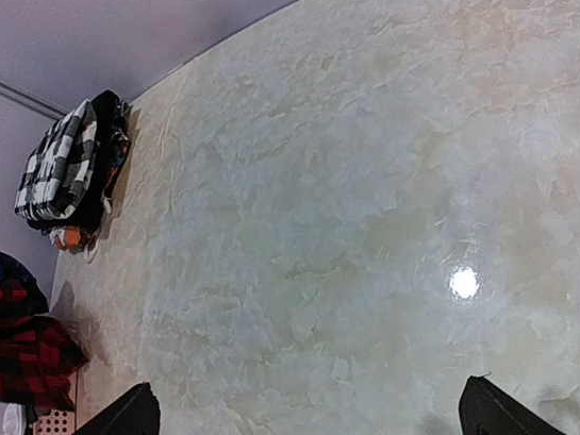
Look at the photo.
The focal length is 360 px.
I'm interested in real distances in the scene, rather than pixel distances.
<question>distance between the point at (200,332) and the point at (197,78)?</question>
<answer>approx. 0.379 m</answer>
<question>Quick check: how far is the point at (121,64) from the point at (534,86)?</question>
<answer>approx. 0.680 m</answer>
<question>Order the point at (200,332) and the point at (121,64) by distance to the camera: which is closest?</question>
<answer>the point at (200,332)</answer>
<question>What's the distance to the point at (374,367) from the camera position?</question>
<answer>approx. 0.234 m</answer>
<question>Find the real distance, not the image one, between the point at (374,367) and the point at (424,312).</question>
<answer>approx. 0.052 m</answer>
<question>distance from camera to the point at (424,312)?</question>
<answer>approx. 0.225 m</answer>
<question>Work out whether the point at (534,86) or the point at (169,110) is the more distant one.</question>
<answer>the point at (169,110)</answer>
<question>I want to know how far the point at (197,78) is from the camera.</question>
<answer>approx. 0.526 m</answer>
